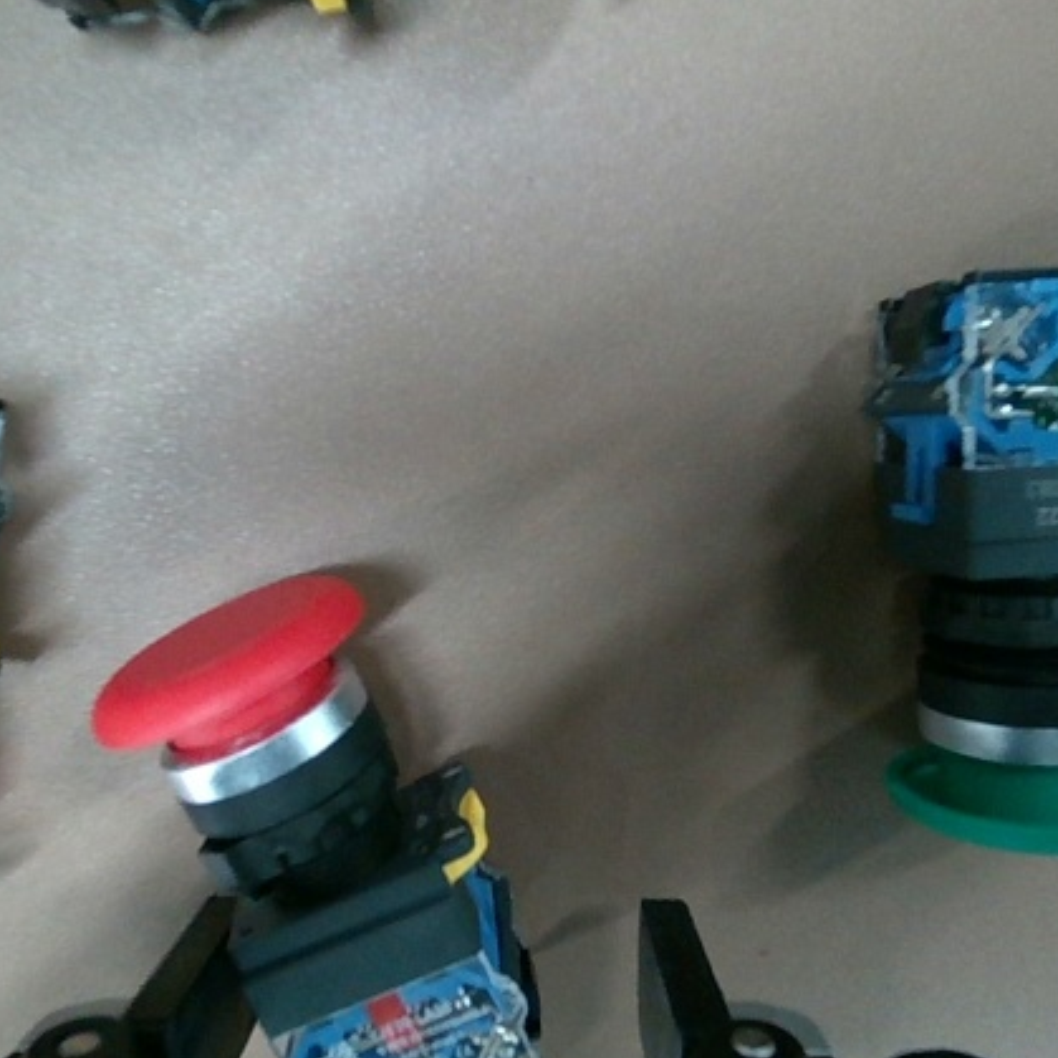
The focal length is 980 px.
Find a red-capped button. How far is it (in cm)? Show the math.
Pixel: (228, 677)
Edge pixels: (102, 741), (364, 610)
Span in pixels = sqrt((364 - 102)^2 + (741 - 610)^2) = 293 px
Physical span ≈ 3.7 cm
Depth = focal length * physical span / span in pixels = 980 * 3.7 / 293 = 12.4 cm
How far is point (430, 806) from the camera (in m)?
0.146
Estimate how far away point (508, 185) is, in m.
0.141
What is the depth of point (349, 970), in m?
0.132
